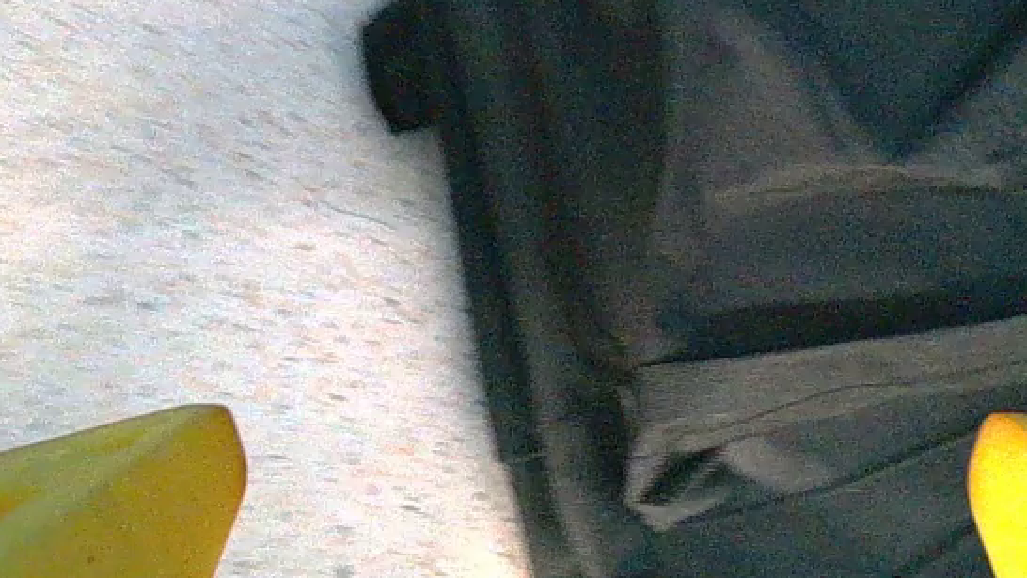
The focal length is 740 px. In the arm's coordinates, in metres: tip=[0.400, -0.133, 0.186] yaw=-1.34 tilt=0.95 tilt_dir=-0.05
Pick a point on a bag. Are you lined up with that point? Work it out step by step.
Bag: at (802, 206)
Going straight down, the gripper lands at: (417, 488)
Error right in the image: about 0.092 m
Error up in the image: about 0.077 m
Image right, in the arm's axes = (cos(yaw), sin(yaw)) = (cos(-1.34), sin(-1.34)) = (0.229, -0.973)
Image up, in the arm's axes = (-sin(yaw), cos(yaw)) = (0.973, 0.229)
Move = error right * image right + error up * image up = 0.092 * (0.229, -0.973) + 0.077 * (0.973, 0.229) = (0.096, -0.072) m
New position = tip + move = (0.400, -0.133) + (0.096, -0.072) = (0.496, -0.205) m
Distance to move = sqrt(0.096^2 + (-0.072)^2) = 0.120 m
Lined up (within 0.02 m)? 0.120 >= 0.02, so no
